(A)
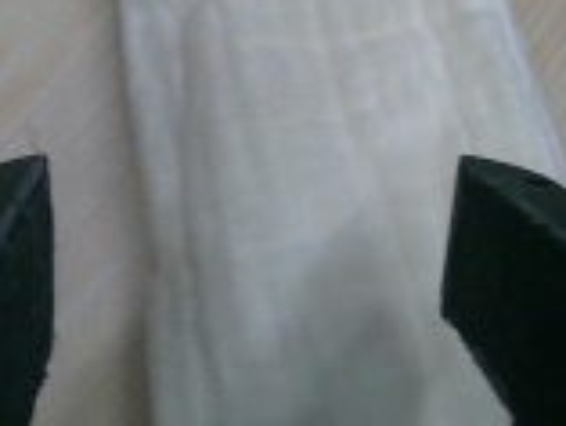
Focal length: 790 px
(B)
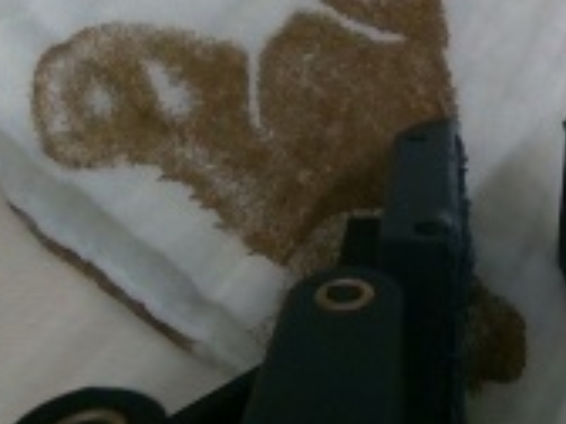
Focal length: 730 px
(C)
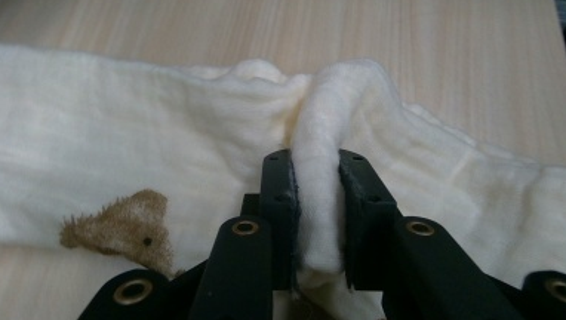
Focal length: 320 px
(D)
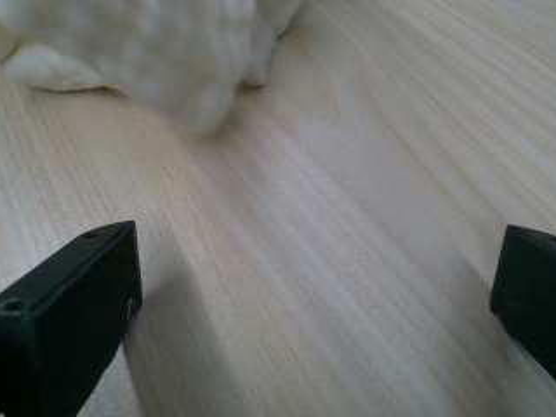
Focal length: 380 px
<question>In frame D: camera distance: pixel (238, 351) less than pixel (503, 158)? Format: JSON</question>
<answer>{"value": true}</answer>
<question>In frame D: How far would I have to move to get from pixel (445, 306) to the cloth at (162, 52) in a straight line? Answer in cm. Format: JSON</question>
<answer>{"value_cm": 9.9}</answer>
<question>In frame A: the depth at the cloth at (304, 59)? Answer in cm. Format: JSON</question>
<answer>{"value_cm": 14.3}</answer>
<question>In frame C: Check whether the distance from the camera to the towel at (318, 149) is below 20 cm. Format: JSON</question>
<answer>{"value": true}</answer>
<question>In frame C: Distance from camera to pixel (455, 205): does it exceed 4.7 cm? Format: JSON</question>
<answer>{"value": true}</answer>
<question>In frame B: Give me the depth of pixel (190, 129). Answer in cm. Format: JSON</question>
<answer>{"value_cm": 10.2}</answer>
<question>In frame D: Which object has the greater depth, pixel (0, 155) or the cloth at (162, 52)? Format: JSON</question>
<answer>{"value": "pixel (0, 155)"}</answer>
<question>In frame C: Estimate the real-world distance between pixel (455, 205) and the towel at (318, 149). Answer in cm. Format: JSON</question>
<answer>{"value_cm": 4.8}</answer>
